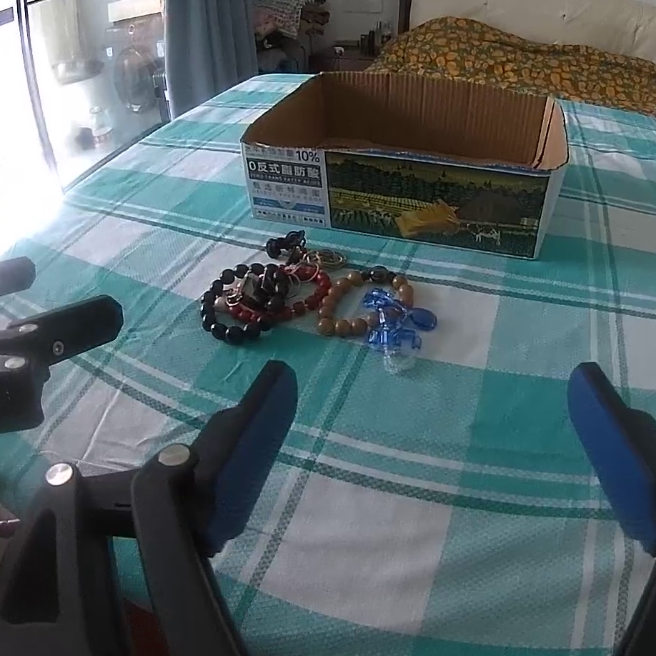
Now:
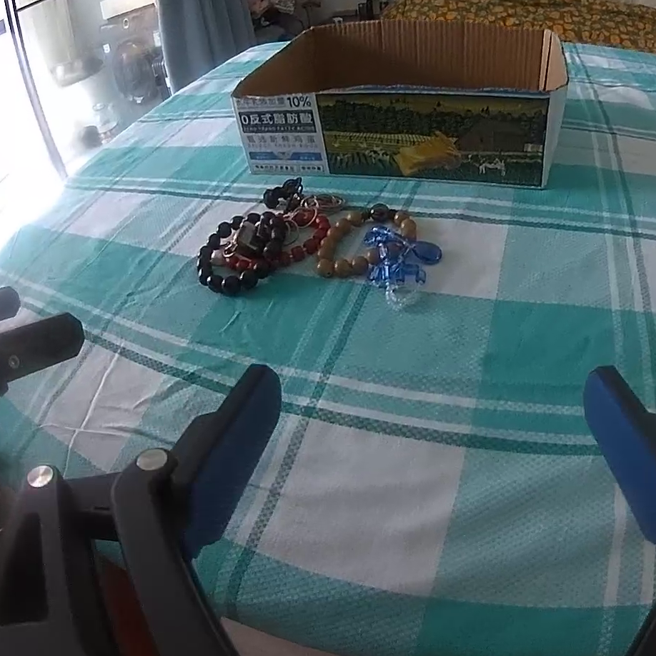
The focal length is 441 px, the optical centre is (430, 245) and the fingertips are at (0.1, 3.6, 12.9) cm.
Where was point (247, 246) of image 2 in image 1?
[250, 297]
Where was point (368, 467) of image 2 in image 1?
[364, 519]
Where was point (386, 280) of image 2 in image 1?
[383, 345]
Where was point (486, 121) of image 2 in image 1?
[487, 193]
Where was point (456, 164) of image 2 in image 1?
[454, 231]
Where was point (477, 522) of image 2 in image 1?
[461, 571]
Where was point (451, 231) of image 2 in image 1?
[447, 299]
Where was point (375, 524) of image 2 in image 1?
[369, 570]
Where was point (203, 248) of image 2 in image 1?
[206, 293]
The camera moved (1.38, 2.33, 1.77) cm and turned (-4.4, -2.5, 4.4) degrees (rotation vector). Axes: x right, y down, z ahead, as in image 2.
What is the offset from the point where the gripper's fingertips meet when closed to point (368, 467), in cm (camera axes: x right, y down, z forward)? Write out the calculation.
Match in image 1: (364, 519)
Lens distortion: noticeable, but triangulation still works here
Corrected for the turn = (364, 519) rotated by (4.4, 2.5, -4.4) degrees = (405, 476)
Parallax in x = 405 - 368 = 37 px
Pixels from centre = 405 - 430 = -25 px
Depth = (focal length * move right - pixels from centre * move ahead) / parallax = (441 * 1.38 - (-25) * 1.77) / 37 = (608.58 - (-44.25)) / 37 = 652.83 / 37 = 17.6 cm
Right of the camera ~ -2.7 cm
Down from the camera ~ 9.8 cm
From the fingertips = (right, down, depth) - fingertips = (-2.7, 9.8, 17.6) - (0.1, 3.6, 12.9) = (-2.8, 6.2, 4.7) cm
Between the fingers? no
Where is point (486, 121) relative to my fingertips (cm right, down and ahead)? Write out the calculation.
Match in image 1: (487, 193)
Lens distortion: too large to triangulate
Depth by eye ~ 32.5 cm
Right of the camera ~ 4.3 cm
Down from the camera ~ -9.5 cm
From the fingertips = (right, down, depth) - fingertips = (4.3, -9.5, 32.5) - (0.1, 3.6, 12.9) = (4.2, -13.1, 19.6) cm
Between the fingers? no
